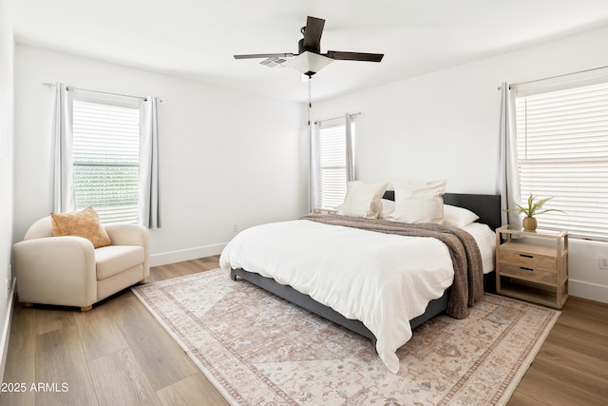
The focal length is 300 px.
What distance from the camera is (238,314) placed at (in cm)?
267

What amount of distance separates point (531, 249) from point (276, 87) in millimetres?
3893

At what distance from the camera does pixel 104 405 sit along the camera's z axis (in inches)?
62.8

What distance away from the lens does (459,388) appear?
1.71m

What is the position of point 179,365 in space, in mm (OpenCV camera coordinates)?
(-808, 1050, 1950)

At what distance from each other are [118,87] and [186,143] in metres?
1.04

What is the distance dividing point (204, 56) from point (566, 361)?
425 centimetres

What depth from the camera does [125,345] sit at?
7.14 feet

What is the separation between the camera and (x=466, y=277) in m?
2.66

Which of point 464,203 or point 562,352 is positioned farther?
point 464,203

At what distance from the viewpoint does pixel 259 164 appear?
5254mm

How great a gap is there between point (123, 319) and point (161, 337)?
0.52m

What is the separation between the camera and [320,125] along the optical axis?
557 cm

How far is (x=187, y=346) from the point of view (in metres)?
2.16

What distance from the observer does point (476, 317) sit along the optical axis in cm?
259

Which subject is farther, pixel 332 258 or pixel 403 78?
pixel 403 78

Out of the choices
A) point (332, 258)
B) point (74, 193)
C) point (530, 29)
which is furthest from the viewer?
point (74, 193)

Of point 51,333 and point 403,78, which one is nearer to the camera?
point 51,333

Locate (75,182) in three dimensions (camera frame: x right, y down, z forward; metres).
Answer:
(-2.68, -0.25, 3.54)

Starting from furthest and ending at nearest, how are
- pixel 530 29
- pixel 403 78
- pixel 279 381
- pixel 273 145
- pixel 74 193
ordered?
pixel 273 145, pixel 403 78, pixel 74 193, pixel 530 29, pixel 279 381

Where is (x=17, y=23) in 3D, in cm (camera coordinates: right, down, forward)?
(-259, -162, 272)

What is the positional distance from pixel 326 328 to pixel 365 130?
3.42 metres

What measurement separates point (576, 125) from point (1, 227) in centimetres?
491
